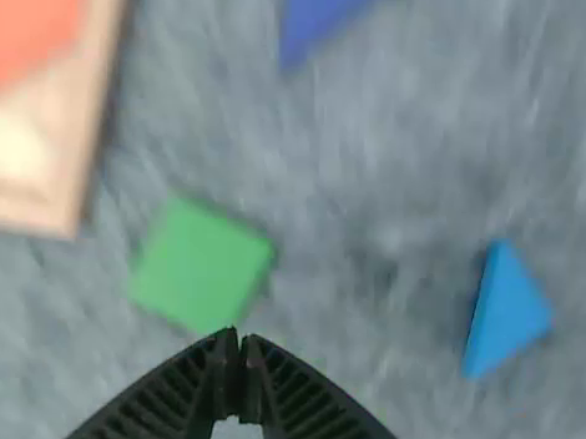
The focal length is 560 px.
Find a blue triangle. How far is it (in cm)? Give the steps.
Location: (504, 312)
Opposite edges: (474, 307), (550, 324)
Apparent span = √((550 - 474)² + (324 - 307)²) = 78 px
Actual span ≈ 2.6 cm
Distance from the camera = focal length · actual span / apparent span = 560 · 2.6 / 78 = 18.7 cm
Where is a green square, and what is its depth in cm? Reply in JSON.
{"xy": [202, 265], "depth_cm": 17.2}
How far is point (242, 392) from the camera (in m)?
0.121
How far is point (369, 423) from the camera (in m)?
0.099
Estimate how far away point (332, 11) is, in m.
0.174
